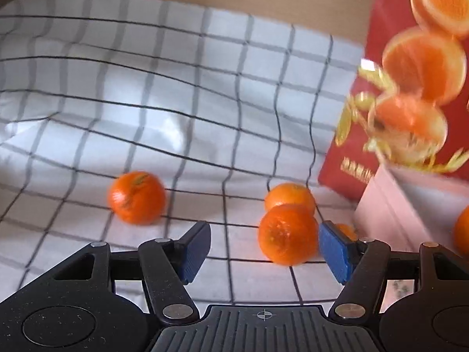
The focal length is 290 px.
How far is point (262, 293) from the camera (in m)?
0.18
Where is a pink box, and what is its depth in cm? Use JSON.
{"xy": [404, 209], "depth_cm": 19.8}
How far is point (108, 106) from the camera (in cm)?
24.0
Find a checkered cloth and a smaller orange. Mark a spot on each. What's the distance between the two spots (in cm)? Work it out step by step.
Checkered cloth: pixel (83, 88), depth ≈ 23.6 cm
Smaller orange: pixel (289, 193), depth ≈ 23.8 cm
Difference in the image plane ≈ 21.5 cm
Depth difference = 23.8 - 23.6 = 0.2 cm
Total distance = sqrt(difference in the image plane^2 + depth difference^2) = sqrt(21.5^2 + 0.2^2) = 21.5 cm
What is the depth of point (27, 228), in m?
0.16
